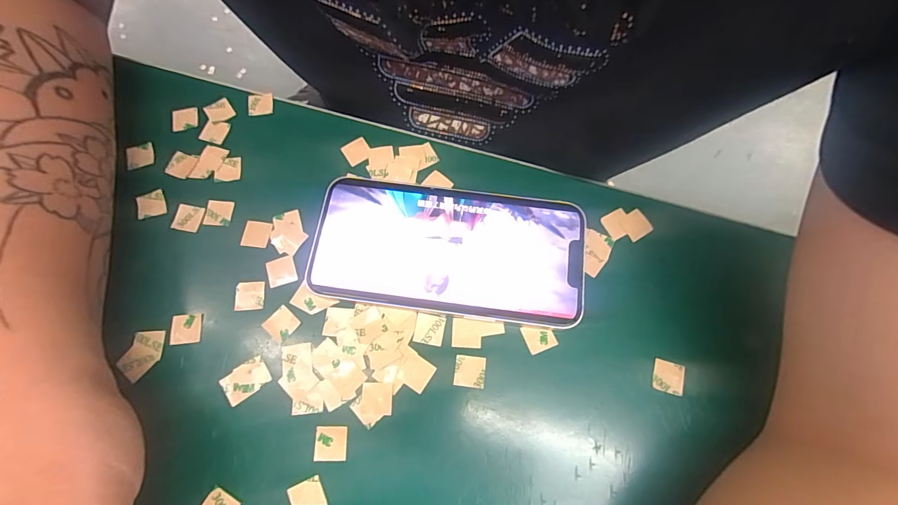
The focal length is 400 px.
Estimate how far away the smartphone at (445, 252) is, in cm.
21.8
